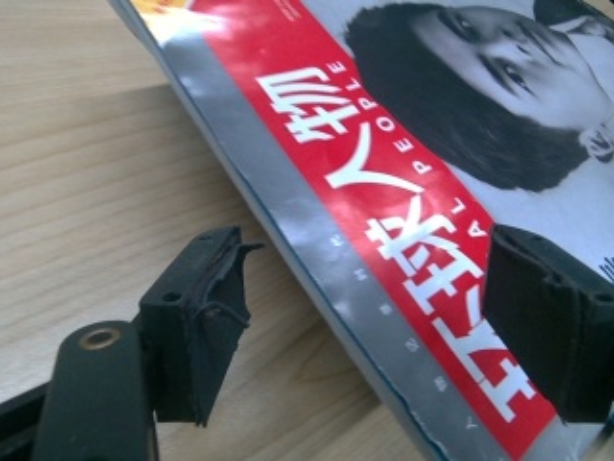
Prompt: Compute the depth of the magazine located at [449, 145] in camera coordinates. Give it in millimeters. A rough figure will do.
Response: 147

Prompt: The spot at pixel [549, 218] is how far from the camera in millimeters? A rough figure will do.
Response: 140

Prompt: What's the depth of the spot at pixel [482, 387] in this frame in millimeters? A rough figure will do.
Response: 103

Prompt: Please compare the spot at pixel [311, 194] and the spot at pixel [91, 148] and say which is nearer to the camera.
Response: spot at pixel [311, 194]

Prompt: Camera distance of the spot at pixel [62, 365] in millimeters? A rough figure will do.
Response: 60

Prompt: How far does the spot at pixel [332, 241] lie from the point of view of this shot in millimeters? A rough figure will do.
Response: 113

